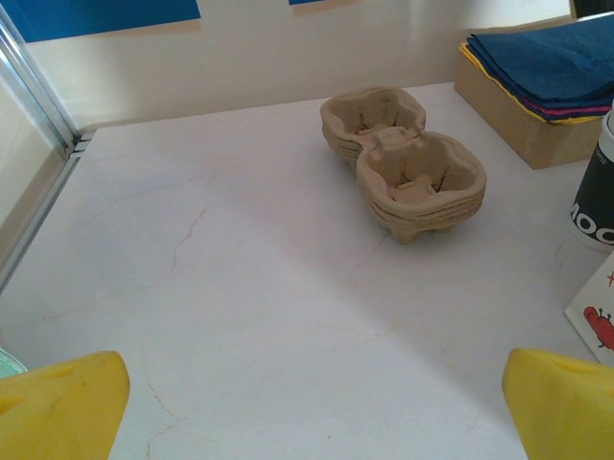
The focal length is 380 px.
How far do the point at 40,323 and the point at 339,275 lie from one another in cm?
28.8

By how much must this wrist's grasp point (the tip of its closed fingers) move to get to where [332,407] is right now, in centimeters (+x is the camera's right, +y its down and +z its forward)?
(1.7, 9.7, 18.4)

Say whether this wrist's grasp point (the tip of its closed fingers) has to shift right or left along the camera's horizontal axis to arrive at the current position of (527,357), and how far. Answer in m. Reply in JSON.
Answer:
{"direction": "right", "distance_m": 0.048}

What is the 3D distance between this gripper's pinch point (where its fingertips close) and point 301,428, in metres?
0.207

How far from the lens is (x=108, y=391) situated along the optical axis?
87 mm

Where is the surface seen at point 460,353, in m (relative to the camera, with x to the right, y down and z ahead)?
(0.119, 0.097, 0.294)

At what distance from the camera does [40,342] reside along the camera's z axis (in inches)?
13.45

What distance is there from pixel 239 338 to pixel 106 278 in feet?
0.548

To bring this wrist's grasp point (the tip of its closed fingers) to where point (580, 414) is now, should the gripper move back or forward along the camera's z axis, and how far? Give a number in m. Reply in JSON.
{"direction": "back", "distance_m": 0.025}

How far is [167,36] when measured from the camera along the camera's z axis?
53.3 centimetres

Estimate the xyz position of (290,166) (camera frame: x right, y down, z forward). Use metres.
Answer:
(-0.022, -0.080, 0.479)

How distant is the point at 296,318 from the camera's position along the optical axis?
331mm

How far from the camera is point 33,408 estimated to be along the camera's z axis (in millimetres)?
65

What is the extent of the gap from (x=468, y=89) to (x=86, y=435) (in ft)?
1.872

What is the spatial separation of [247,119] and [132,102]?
0.195 metres

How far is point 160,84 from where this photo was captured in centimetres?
58.3

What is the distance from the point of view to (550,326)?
30.0 cm

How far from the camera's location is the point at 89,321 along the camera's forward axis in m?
0.352

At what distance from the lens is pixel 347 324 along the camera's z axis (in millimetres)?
322

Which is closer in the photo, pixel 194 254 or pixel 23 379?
pixel 23 379

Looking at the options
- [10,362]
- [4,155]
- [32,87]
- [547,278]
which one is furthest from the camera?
[32,87]

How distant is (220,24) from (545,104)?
0.426 metres

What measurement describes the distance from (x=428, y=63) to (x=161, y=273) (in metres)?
0.499

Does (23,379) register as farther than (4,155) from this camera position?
No

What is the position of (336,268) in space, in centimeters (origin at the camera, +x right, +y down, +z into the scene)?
(2.7, 3.8, 36.3)

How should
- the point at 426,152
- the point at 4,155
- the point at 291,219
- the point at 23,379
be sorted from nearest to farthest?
the point at 23,379
the point at 426,152
the point at 291,219
the point at 4,155

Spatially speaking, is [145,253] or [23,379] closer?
[23,379]
